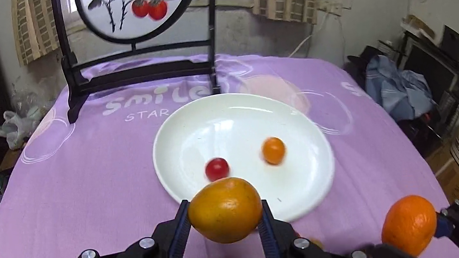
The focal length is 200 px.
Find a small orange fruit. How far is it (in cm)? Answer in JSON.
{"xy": [273, 150], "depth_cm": 26.7}
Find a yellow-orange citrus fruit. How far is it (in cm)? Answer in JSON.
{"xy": [225, 208], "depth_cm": 9.4}
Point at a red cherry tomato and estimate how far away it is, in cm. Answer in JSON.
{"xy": [216, 167], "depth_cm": 24.4}
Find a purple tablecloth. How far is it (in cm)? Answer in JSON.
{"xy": [80, 186], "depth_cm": 24.6}
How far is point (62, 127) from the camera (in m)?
0.340
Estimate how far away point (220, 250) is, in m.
0.204
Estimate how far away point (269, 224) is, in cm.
9.6
